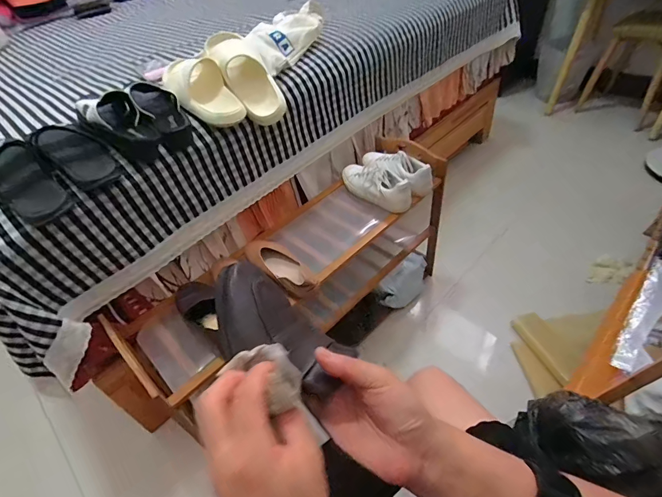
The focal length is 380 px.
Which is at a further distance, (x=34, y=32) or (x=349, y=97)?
(x=34, y=32)

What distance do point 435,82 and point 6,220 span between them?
4.304 feet

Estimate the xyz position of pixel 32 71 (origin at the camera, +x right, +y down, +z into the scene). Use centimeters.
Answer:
(-96.7, -57.2, 121.5)

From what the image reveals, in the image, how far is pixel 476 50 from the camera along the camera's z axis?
1.430 m

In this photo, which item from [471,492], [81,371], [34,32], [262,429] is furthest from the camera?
[34,32]

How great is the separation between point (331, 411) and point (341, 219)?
723 millimetres

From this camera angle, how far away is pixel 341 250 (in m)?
0.893

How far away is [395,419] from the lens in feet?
0.918

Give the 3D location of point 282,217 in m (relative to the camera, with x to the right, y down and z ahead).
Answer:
(-0.137, -0.087, 1.063)

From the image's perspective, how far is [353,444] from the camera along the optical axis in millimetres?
294

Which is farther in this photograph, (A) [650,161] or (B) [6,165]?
(A) [650,161]

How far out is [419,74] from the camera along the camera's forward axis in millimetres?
1261

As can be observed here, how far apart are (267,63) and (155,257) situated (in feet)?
1.700

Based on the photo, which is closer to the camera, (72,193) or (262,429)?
(262,429)

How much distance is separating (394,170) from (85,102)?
2.363 ft

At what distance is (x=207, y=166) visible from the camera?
0.830 metres

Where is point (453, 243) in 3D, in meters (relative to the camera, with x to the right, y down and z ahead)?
(0.687, -0.031, 2.107)

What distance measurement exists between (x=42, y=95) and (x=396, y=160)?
96.6cm

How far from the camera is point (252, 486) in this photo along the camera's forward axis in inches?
8.82

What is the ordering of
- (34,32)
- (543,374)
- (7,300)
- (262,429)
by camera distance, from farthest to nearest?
(34,32) → (543,374) → (7,300) → (262,429)

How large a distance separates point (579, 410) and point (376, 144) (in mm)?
864

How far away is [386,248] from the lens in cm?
116.8

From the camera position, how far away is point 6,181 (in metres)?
0.632
